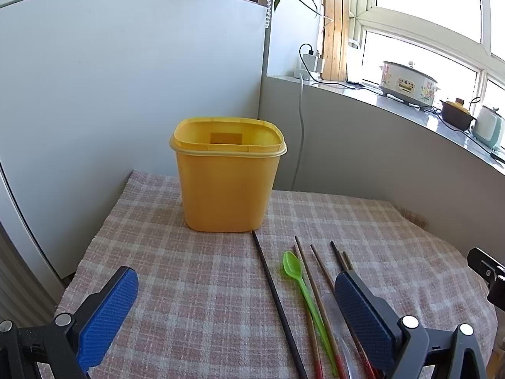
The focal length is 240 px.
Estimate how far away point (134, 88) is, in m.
0.35
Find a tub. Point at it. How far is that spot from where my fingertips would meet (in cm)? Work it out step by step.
Where the fingertips would meet: at (232, 265), depth ≈ 13.1 cm
Tub: at (227, 179), depth ≈ 28.2 cm
Ahead = object depth − fingertip depth = 28.2 − 13.1 = 15.1 cm
Right of the fingertips ≈ -0.6 cm
Down from the fingertips ≈ -6.3 cm
Distance = √(ahead² + right² + down²) = √(15.1² + (-0.6)² + (-6.3)²) = 16.4 cm
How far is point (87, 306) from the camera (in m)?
0.07
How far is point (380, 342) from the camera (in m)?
0.06
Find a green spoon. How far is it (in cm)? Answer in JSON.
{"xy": [293, 266], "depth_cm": 28.7}
